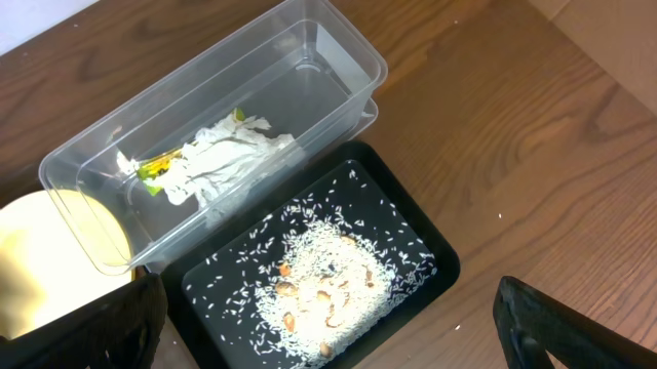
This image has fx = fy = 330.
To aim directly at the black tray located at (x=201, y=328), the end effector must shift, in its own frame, down.
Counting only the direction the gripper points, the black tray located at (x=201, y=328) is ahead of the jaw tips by 19 cm.
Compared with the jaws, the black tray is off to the left.
